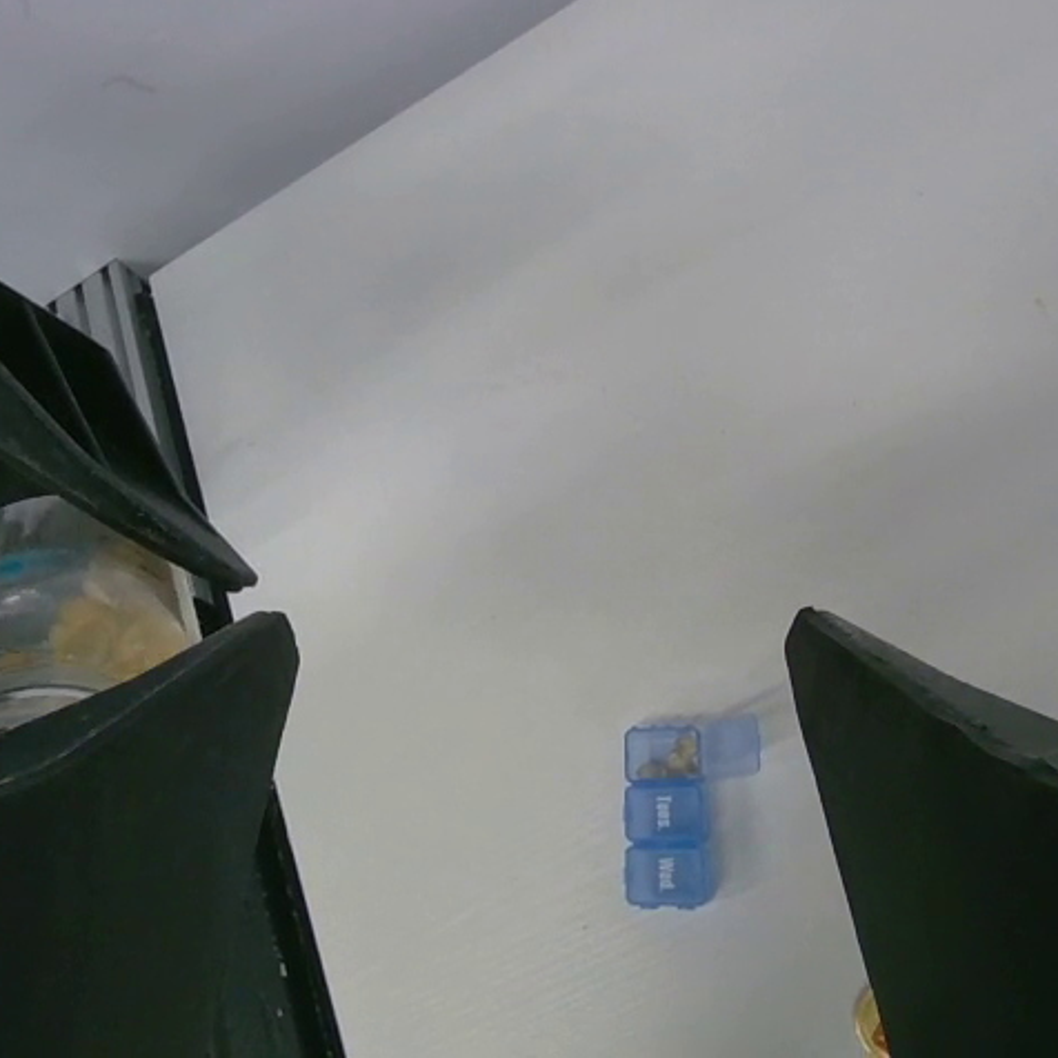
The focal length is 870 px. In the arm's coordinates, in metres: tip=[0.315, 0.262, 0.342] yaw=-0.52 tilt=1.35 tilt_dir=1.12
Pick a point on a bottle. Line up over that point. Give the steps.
Bottle: pixel (43, 607)
Spot straight below the gripper: (750, 839)
Offset right in the image ≈ -0.067 m
Offset up in the image ≈ -0.002 m
Image right, in the arm's axes = (cos(yaw), sin(yaw)) = (cos(-0.52), sin(-0.52)) = (0.868, -0.497)
Image up, in the arm's axes = (-sin(yaw), cos(yaw)) = (0.497, 0.868)
Move = offset right · image right + offset up · image up = -0.067 · (0.868, -0.497) + (-0.002) · (0.497, 0.868) = (-0.059, 0.032) m
New position = tip + move = (0.315, 0.262) + (-0.059, 0.032) = (0.256, 0.294) m
Length of the move = √((-0.059)² + 0.032²) = 0.067 m
Lined up already (within 0.02 m)? 0.067 ≥ 0.02, so no
